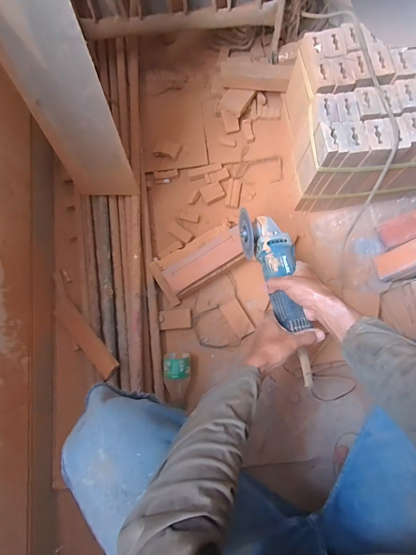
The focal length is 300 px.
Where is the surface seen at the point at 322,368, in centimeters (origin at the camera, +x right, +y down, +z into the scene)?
(26.2, 21.0, 67.0)

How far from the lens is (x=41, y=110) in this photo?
1.835 feet

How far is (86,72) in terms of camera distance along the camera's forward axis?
19.67 inches

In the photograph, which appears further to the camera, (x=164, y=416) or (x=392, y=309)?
(x=392, y=309)

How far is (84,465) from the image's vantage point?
326 mm

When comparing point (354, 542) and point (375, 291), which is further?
point (375, 291)

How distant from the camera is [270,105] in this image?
0.830 metres

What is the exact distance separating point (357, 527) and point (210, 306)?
48.0 centimetres

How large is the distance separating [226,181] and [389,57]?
0.402 meters

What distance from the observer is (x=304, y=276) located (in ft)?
1.608

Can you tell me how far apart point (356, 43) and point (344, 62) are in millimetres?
47

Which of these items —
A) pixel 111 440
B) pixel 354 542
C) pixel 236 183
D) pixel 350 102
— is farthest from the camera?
pixel 236 183

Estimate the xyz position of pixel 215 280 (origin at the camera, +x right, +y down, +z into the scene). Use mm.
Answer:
(20, 8, 753)

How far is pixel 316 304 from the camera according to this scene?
463 mm

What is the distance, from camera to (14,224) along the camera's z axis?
2.137 feet

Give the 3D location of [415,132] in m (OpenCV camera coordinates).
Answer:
(0.380, -0.263, 0.550)

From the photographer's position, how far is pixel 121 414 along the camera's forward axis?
35.4cm

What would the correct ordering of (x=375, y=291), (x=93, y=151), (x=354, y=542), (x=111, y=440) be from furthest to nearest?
(x=375, y=291) > (x=93, y=151) > (x=354, y=542) > (x=111, y=440)

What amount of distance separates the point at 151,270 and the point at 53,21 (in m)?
0.450

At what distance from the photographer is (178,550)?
234 millimetres

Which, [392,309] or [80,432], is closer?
[80,432]

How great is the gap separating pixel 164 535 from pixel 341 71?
76.6 cm

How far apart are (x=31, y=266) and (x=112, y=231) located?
0.196m
